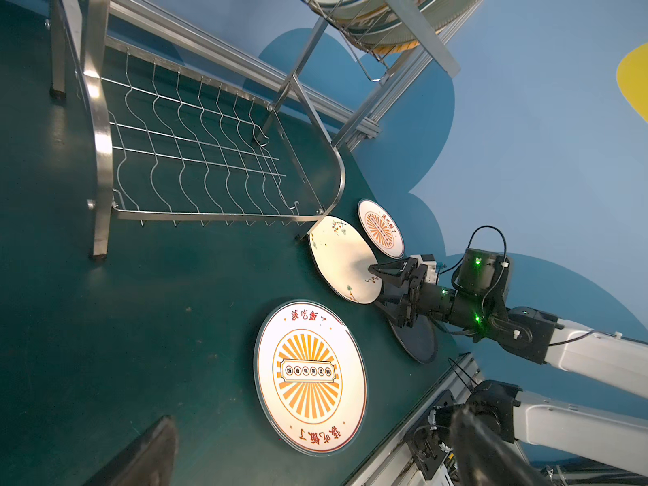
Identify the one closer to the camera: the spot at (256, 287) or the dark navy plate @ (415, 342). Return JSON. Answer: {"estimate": "spot at (256, 287)"}
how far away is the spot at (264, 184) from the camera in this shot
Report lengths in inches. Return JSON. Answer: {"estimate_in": 20.2}
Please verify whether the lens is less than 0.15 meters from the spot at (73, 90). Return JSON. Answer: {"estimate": false}
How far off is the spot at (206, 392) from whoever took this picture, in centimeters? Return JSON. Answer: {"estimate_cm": 28.4}
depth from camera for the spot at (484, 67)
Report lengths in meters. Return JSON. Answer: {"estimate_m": 0.709}
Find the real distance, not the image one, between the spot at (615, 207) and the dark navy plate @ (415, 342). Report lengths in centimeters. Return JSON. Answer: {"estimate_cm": 49.5}
